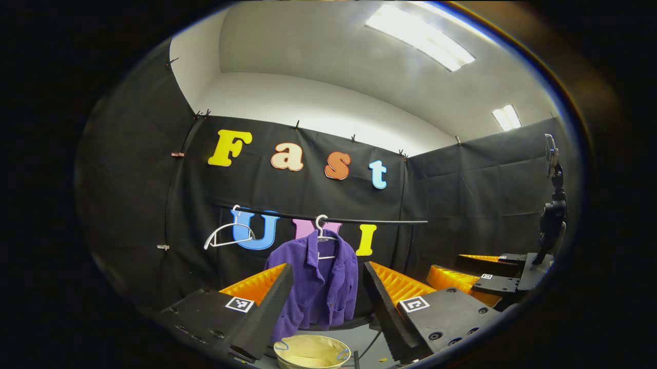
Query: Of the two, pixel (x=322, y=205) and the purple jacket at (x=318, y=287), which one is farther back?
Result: Between pixel (x=322, y=205) and the purple jacket at (x=318, y=287), the object deeper in the scene is pixel (x=322, y=205).
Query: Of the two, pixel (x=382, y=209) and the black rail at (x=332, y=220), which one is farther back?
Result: Between pixel (x=382, y=209) and the black rail at (x=332, y=220), the object deeper in the scene is pixel (x=382, y=209).
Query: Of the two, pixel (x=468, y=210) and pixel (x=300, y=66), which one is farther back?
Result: Between pixel (x=468, y=210) and pixel (x=300, y=66), the object deeper in the scene is pixel (x=300, y=66).
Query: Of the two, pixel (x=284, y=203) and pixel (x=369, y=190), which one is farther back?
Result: Between pixel (x=284, y=203) and pixel (x=369, y=190), the object deeper in the scene is pixel (x=369, y=190).
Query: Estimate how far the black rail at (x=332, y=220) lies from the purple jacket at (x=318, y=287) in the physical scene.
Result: distance from the purple jacket at (x=318, y=287) to the black rail at (x=332, y=220) is roughly 0.314 m
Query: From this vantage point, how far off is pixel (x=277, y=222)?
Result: The distance between the lens and pixel (x=277, y=222) is 1.027 m.
